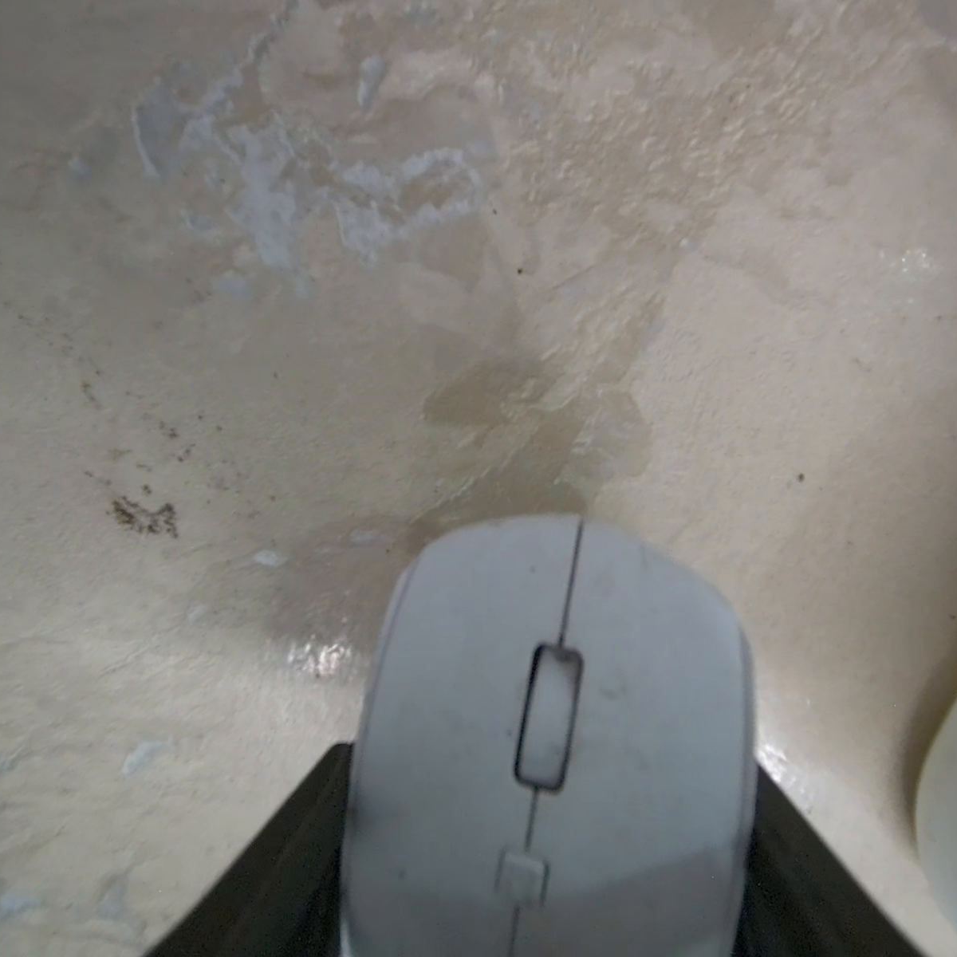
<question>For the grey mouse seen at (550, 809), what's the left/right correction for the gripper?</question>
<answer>For the grey mouse: 0.1cm to the right.</answer>
